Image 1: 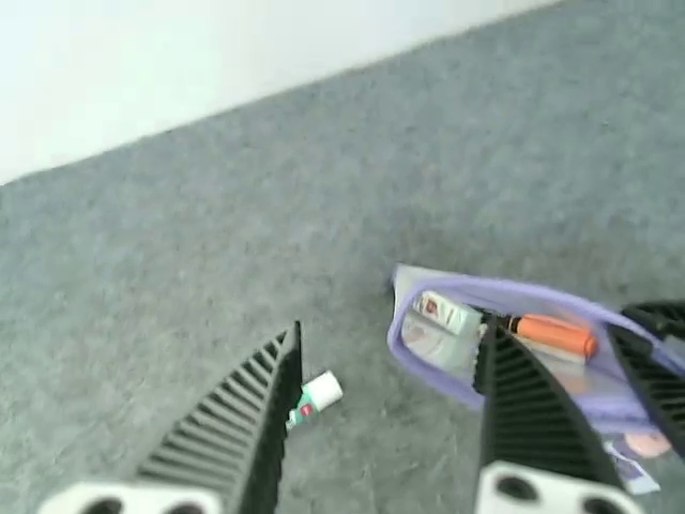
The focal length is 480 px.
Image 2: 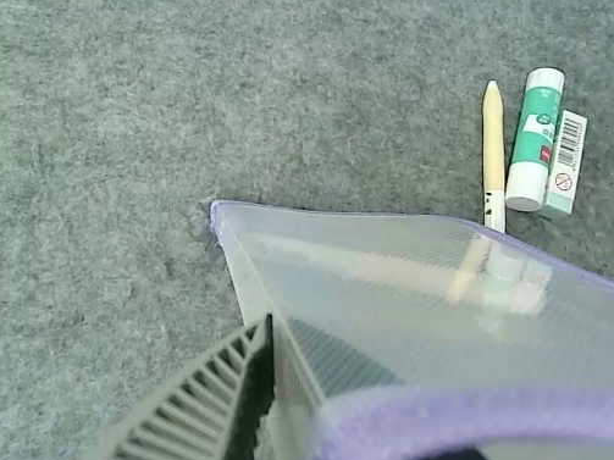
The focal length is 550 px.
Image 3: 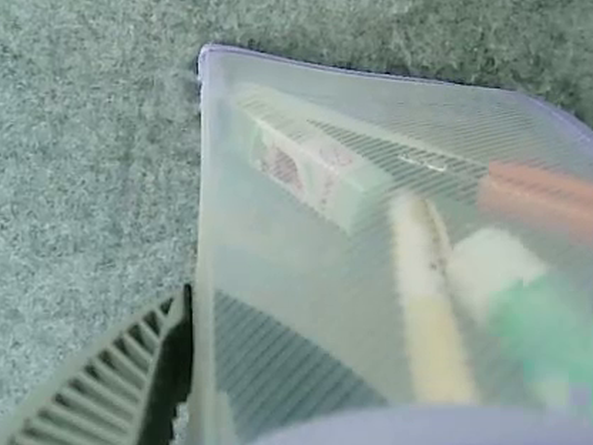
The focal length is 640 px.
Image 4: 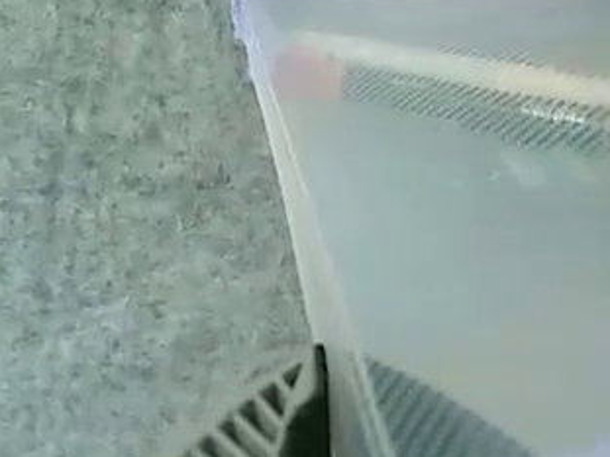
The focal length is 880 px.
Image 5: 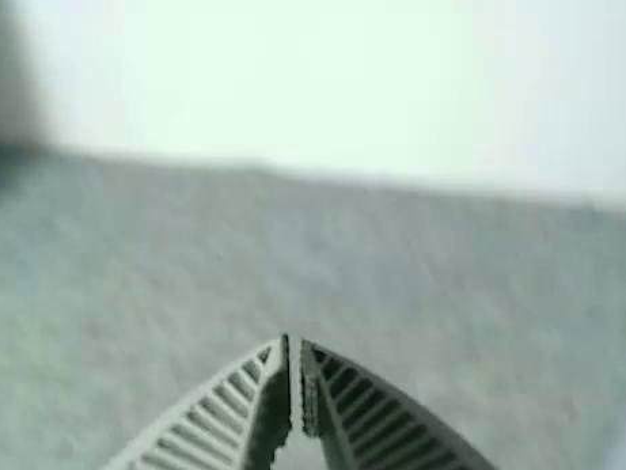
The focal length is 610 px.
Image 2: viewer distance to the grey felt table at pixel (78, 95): 276 millimeters
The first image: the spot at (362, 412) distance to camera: 344 millimeters
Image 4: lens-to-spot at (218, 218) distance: 257 millimeters
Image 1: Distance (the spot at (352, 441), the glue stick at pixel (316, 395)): 40 millimeters
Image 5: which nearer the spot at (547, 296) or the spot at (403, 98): the spot at (547, 296)
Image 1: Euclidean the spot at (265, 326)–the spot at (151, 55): 239 millimeters
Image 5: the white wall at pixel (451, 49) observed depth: 431 millimeters
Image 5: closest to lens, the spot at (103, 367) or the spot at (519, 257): the spot at (103, 367)
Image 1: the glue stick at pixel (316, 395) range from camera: 335 millimeters
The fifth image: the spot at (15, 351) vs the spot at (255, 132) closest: the spot at (15, 351)
